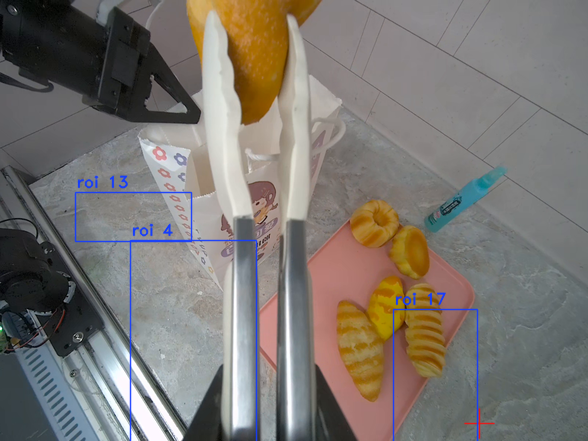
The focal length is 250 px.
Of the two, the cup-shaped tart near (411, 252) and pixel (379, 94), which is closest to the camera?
cup-shaped tart near (411, 252)
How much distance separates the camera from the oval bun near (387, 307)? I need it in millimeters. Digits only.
438
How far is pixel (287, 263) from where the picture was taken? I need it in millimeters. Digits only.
72
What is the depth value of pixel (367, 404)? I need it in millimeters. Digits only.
395
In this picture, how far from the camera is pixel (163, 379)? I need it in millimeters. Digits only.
363
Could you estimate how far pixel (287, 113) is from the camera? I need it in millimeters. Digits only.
99
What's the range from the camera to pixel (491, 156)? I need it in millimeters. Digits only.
588
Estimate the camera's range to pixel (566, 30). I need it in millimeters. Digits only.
438
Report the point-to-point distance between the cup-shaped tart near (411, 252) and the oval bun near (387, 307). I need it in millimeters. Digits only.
110
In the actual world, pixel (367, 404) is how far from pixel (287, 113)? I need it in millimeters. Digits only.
450
